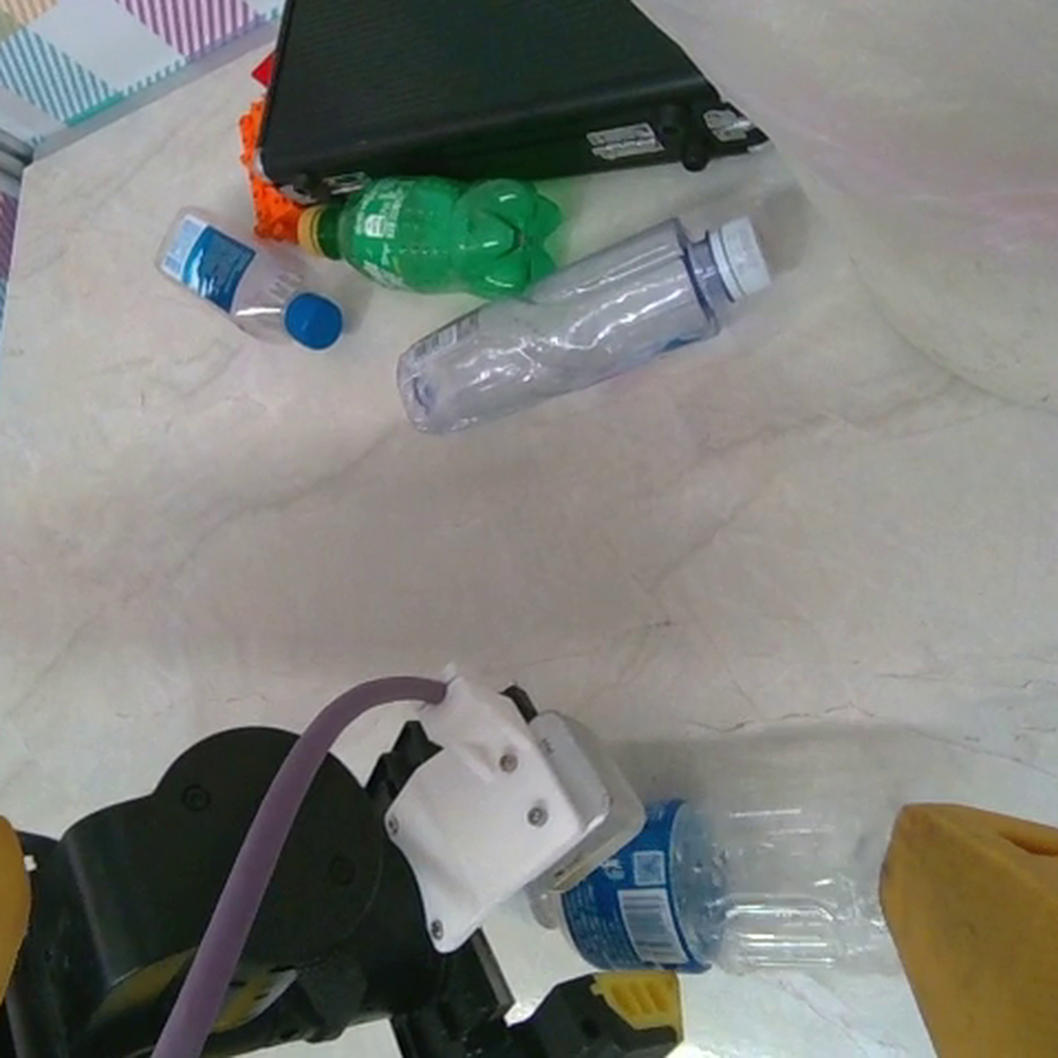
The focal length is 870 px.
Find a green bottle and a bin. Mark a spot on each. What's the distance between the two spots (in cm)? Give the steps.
Green bottle: pixel (437, 234), depth ~ 43.7 cm
Bin: pixel (977, 199), depth ~ 15.9 cm
Difference across the image ~ 13.3 cm
Depth difference = 43.7 - 15.9 = 27.8 cm
Distance = sqrt(difference across the image**2 + depth difference**2) = sqrt(13.3**2 + 27.8**2) = 30.8 cm
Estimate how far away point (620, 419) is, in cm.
42.3
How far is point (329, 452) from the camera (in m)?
0.528
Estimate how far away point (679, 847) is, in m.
0.331
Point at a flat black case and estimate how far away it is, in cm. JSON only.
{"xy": [468, 80], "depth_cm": 42.8}
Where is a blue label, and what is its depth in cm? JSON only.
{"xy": [631, 893], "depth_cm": 32.1}
